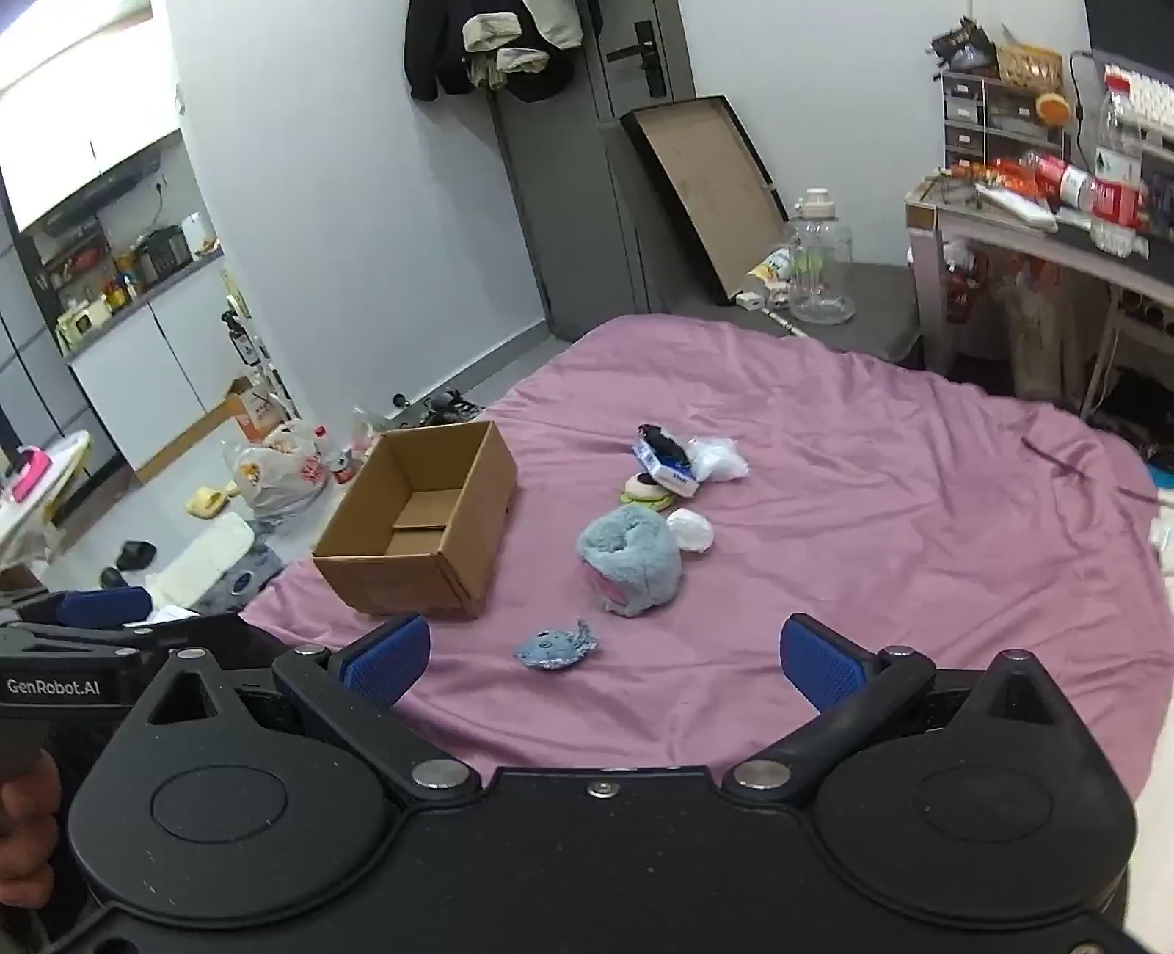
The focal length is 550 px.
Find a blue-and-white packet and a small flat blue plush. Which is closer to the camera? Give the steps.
Blue-and-white packet: at (673, 475), depth ≈ 53.0 cm
Small flat blue plush: at (556, 646), depth ≈ 42.3 cm
Comparison: 42.3 < 53.0
Closer to the camera: small flat blue plush
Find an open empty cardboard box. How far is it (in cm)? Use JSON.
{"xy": [423, 522], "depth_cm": 61.4}
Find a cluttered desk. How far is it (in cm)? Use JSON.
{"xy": [1005, 225], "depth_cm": 44.9}
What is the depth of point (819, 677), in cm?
10.4
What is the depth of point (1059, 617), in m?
0.326
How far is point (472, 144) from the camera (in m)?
1.467
